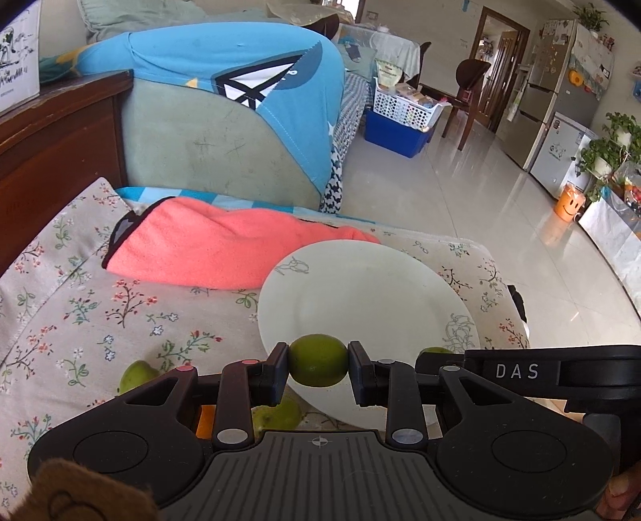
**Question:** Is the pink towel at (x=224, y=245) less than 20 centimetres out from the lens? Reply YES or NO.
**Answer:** NO

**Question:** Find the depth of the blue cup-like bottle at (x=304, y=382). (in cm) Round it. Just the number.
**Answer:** blue cup-like bottle not visible

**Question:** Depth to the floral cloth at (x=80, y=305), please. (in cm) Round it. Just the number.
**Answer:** 22

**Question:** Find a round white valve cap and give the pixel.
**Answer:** round white valve cap not visible

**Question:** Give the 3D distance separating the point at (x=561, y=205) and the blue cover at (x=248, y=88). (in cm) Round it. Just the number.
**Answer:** 232

